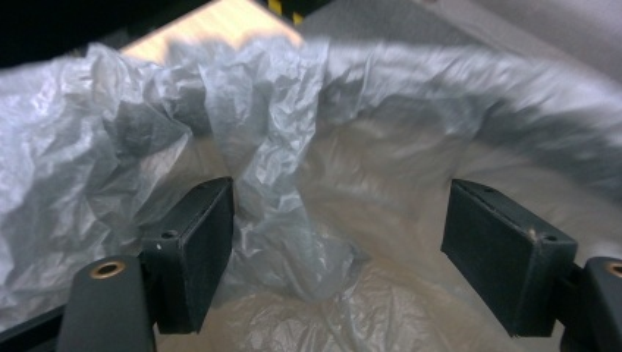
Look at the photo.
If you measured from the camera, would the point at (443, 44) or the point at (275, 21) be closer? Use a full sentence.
Measured from the camera, the closer of the point at (443, 44) and the point at (275, 21) is the point at (275, 21).
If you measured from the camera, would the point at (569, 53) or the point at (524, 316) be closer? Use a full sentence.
Measured from the camera, the closer of the point at (569, 53) and the point at (524, 316) is the point at (524, 316).
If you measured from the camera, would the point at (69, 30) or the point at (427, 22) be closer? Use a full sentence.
Measured from the camera, the closer of the point at (69, 30) and the point at (427, 22) is the point at (69, 30).
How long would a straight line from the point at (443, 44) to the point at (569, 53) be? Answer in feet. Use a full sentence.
The direct distance between the point at (443, 44) and the point at (569, 53) works out to 1.7 ft.
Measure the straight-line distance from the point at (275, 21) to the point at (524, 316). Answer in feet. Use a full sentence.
The Euclidean distance from the point at (275, 21) to the point at (524, 316) measures 1.6 ft.
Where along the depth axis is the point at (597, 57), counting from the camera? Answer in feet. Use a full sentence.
From the viewpoint of this photo, the point at (597, 57) is 4.3 ft away.
